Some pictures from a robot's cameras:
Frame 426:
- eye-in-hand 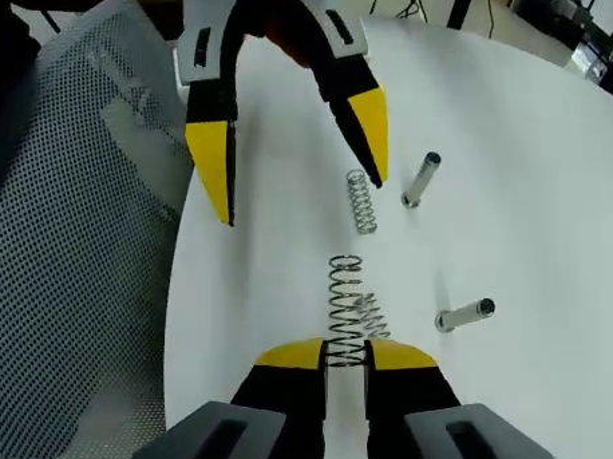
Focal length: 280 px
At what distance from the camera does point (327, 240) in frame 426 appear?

Around 8.4 in.

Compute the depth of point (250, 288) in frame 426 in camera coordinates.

Around 7.8 in.

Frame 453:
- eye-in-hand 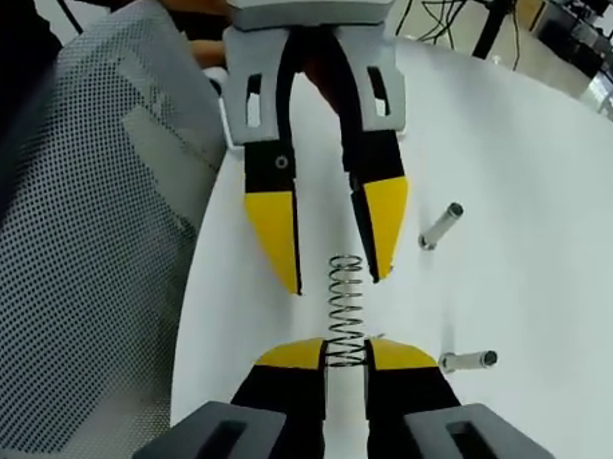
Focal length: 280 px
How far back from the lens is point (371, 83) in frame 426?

Around 4.8 in.

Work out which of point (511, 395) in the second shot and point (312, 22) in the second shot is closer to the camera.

Point (312, 22) in the second shot.

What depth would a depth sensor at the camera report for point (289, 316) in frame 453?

Around 7.9 in.

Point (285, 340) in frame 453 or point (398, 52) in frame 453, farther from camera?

Point (398, 52) in frame 453.

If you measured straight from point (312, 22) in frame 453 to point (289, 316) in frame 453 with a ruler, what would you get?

Around 7.3 in.

